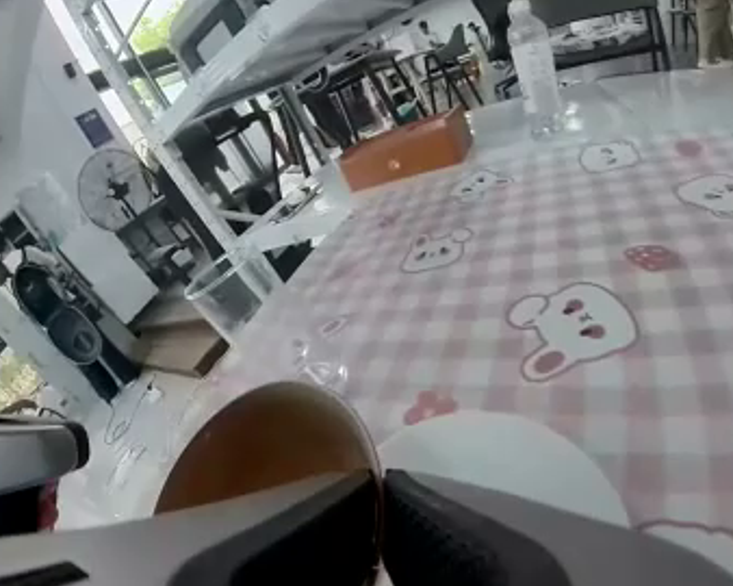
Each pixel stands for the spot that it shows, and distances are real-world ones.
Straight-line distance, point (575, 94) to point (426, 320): 79.8 centimeters.
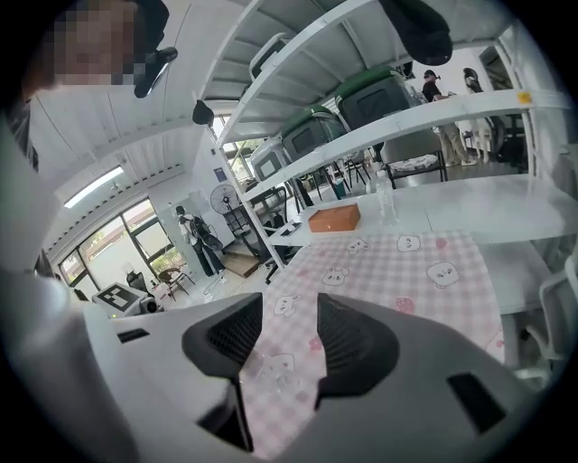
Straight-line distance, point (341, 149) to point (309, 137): 24.0 centimeters.
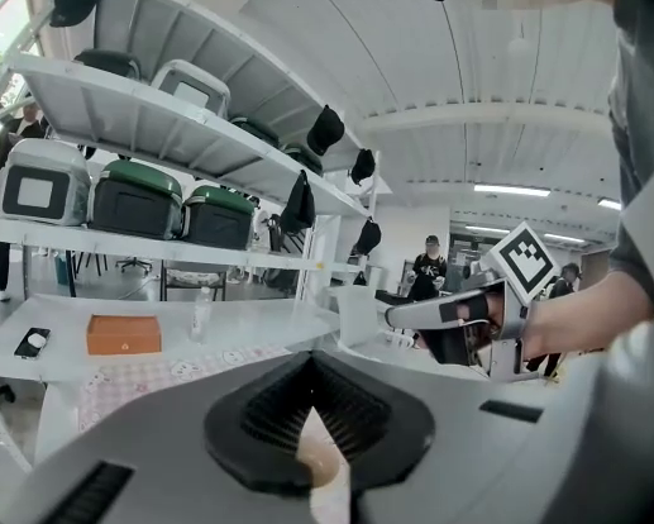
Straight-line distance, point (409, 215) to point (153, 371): 525.0 centimeters.
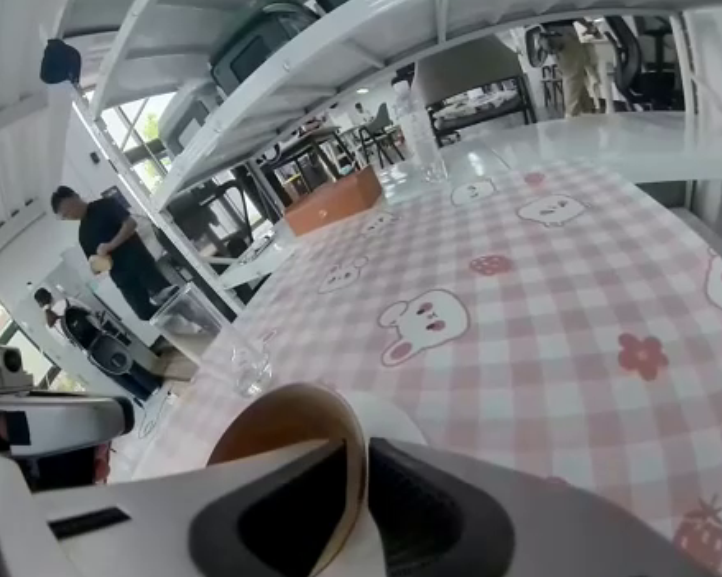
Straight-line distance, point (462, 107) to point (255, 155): 97.7 centimeters.
